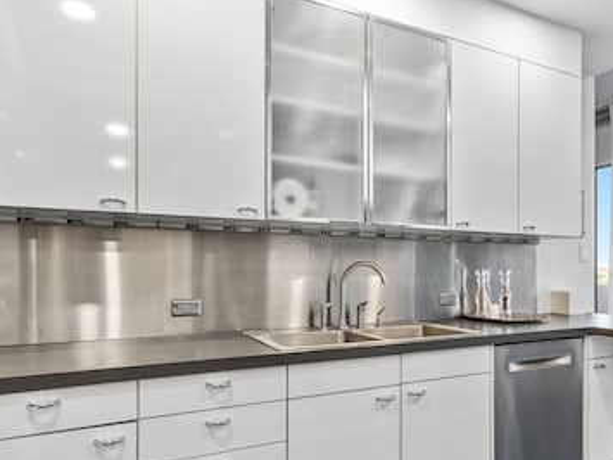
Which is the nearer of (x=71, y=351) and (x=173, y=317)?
(x=71, y=351)

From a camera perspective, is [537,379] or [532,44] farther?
[532,44]

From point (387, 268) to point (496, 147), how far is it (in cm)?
88

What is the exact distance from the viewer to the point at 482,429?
6.97ft

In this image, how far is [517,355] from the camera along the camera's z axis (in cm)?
220

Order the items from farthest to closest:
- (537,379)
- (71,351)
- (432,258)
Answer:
(432,258)
(537,379)
(71,351)

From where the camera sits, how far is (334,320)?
8.29ft

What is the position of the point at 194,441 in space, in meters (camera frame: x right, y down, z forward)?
(-0.36, 0.69, 1.67)

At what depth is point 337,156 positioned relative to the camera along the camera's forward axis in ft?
7.71

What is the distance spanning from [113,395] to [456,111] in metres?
2.02

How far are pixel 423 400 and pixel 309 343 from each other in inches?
23.3

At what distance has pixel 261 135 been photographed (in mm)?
2194

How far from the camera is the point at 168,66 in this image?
2083 mm

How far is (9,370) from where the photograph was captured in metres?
1.57

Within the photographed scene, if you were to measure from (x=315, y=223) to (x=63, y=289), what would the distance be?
1.04 meters

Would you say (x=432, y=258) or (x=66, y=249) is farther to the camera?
(x=432, y=258)

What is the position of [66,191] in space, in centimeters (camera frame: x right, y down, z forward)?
(-82, -13, 192)

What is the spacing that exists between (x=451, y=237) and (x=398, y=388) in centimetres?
116

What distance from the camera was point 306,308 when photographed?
2.51 meters

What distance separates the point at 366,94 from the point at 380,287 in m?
0.97

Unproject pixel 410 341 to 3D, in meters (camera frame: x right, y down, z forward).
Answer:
(0.43, 0.46, 2.03)

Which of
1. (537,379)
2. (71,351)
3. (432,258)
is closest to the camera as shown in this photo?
(71,351)

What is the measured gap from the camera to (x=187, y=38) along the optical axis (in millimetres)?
2114
